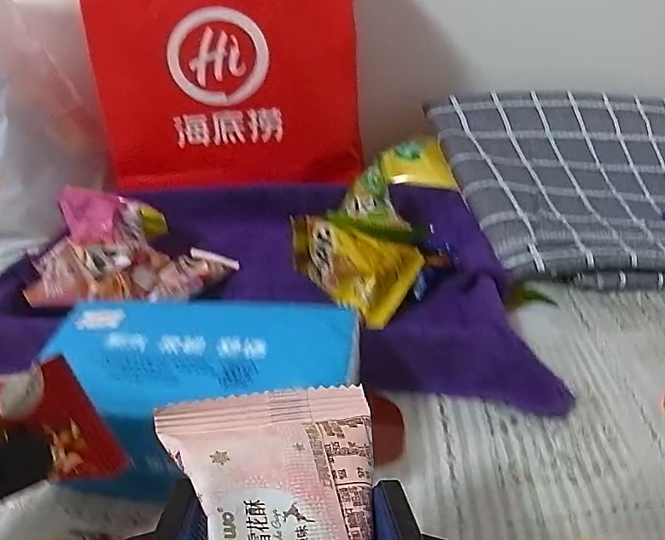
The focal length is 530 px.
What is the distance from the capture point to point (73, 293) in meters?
0.306

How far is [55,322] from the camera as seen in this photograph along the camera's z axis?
0.290 meters

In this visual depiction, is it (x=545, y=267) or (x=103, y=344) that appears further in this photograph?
(x=545, y=267)

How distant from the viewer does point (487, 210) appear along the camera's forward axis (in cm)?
39.7

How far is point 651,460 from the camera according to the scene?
0.232 metres

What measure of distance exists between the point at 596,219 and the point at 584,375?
167 millimetres

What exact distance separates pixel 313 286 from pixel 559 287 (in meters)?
0.186

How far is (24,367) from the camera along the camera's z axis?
298 mm

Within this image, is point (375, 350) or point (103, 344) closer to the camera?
point (103, 344)

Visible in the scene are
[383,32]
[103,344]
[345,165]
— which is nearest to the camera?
[103,344]

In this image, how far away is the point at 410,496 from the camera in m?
0.226

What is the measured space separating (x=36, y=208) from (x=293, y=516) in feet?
1.486

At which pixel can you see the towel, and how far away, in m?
[242,231], 0.449 m

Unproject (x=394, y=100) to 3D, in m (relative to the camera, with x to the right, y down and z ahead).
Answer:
(0.067, -0.182, 0.537)

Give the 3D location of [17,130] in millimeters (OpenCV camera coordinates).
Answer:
(-273, -136, 397)

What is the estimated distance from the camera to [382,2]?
0.485 meters

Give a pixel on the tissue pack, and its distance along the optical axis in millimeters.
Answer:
(191, 368), 216 millimeters

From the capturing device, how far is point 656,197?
17.32 inches

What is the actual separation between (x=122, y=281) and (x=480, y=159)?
1.016 feet
